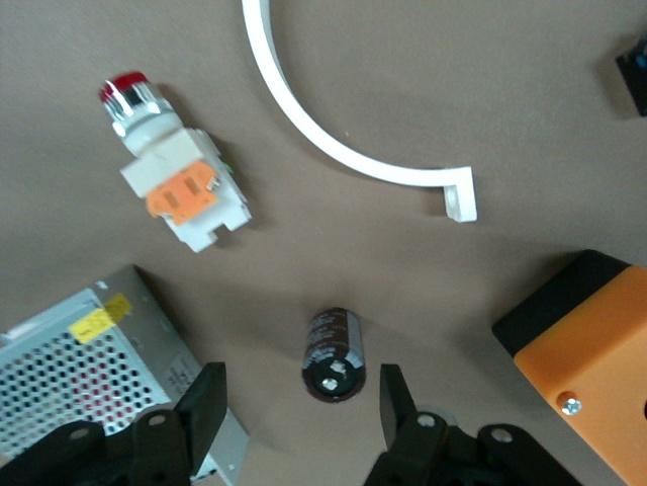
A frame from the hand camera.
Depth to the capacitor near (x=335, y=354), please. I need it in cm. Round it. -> 17 centimeters
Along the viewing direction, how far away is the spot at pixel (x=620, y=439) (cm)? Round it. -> 16 centimeters
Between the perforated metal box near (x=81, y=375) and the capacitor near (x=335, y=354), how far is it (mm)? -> 126 millimeters
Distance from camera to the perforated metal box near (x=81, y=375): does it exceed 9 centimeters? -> yep
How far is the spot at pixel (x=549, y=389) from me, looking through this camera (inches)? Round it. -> 6 inches
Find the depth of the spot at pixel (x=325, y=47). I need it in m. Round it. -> 0.18 meters
